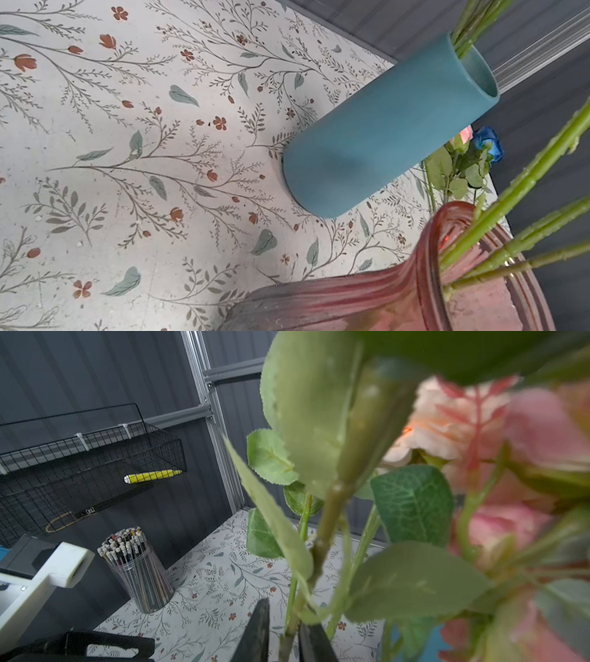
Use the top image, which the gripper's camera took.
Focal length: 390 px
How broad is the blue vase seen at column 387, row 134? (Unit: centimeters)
8.3 centimeters
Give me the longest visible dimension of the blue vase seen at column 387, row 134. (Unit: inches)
8.8 inches
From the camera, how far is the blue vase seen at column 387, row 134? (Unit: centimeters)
34.6 centimeters
